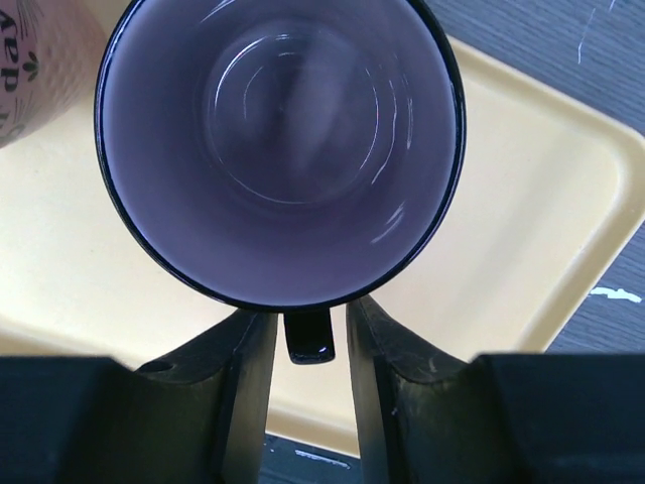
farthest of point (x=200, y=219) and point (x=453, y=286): point (x=453, y=286)
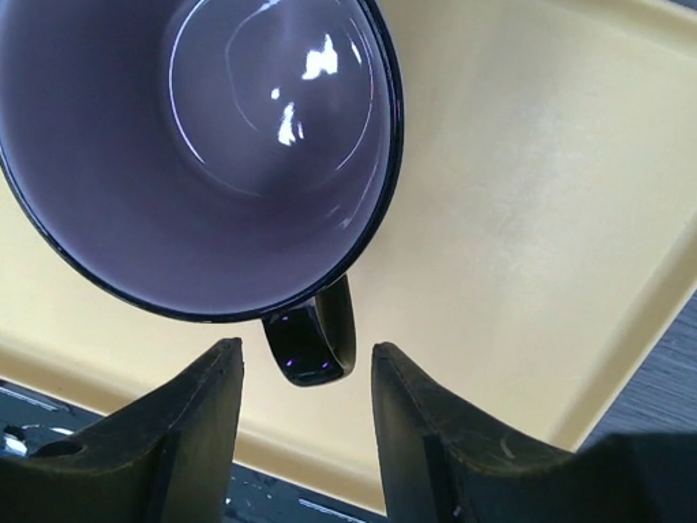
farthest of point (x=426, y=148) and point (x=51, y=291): point (x=51, y=291)
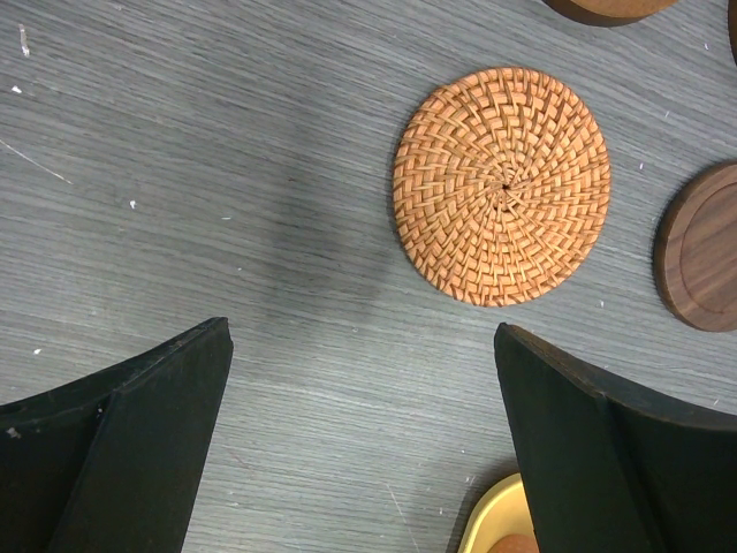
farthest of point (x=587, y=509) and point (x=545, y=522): point (x=545, y=522)
